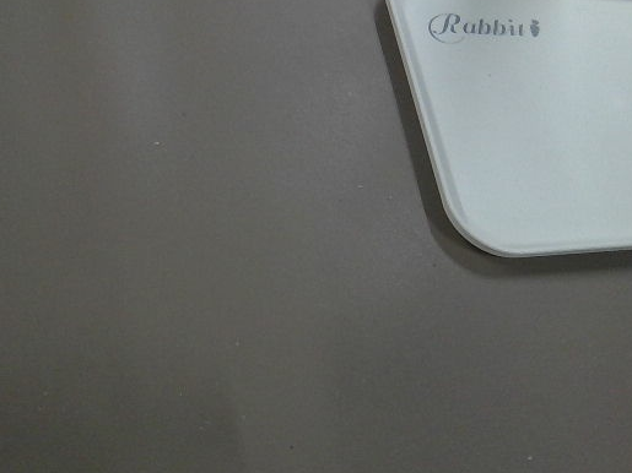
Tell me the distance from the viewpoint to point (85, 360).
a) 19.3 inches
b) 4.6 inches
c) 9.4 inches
c

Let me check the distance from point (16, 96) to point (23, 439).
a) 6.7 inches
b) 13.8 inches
a

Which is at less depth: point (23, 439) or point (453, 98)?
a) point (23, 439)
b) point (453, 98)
a

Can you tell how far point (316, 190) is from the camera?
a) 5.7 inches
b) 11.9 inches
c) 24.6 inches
b

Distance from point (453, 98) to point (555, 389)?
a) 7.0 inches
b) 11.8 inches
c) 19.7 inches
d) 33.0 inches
a

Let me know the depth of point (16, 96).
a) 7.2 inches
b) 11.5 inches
b

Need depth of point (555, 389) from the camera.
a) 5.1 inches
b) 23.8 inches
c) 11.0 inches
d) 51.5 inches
c

